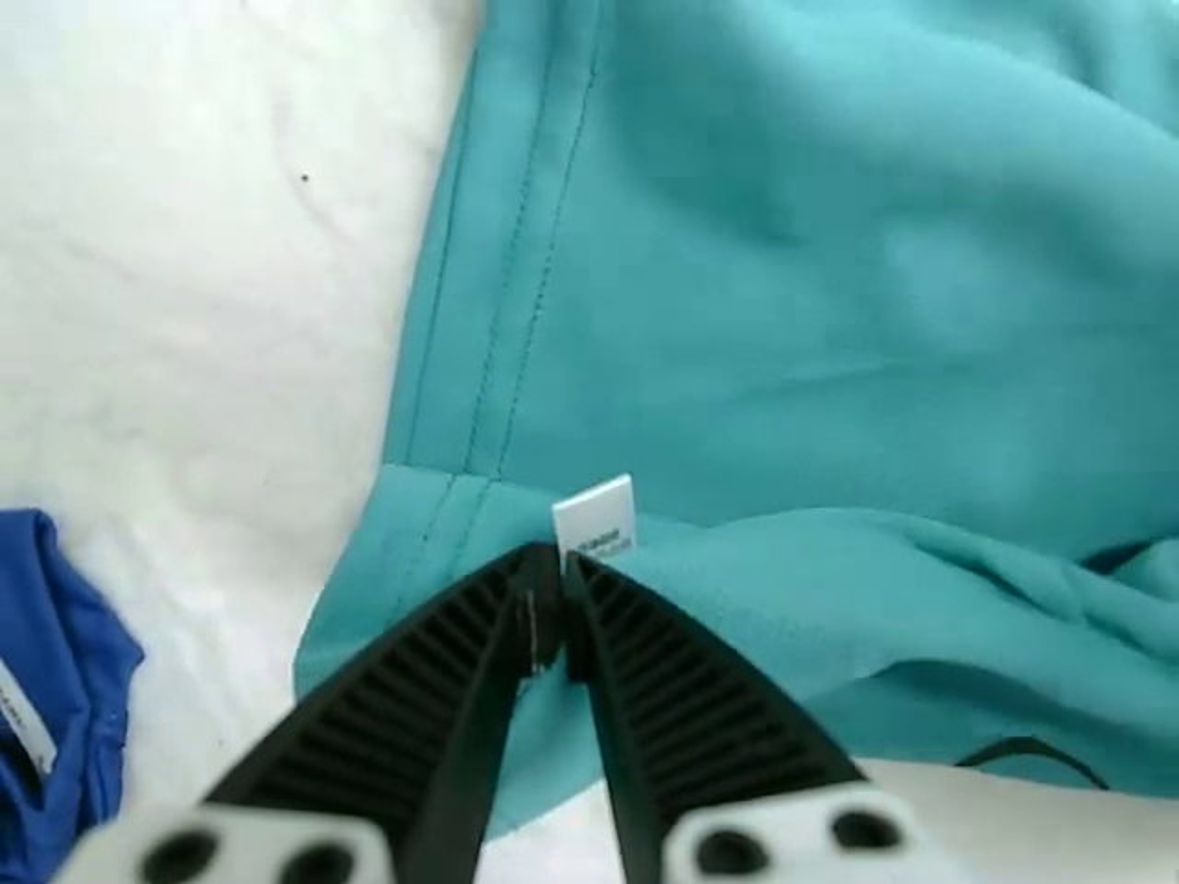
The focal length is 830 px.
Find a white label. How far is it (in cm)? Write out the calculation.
Location: (595, 520)
Edge pixels: (553, 530), (635, 510)
Apparent span = sqrt((635 - 553)^2 + (530 - 510)^2) = 84 px
Actual span: about 1.7 cm
Distance from the camera = focal length * actual span / apparent span = 830 * 1.7 / 84 = 16.8 cm
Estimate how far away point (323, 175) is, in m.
0.154
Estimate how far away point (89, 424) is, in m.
0.173
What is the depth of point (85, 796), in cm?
18.0
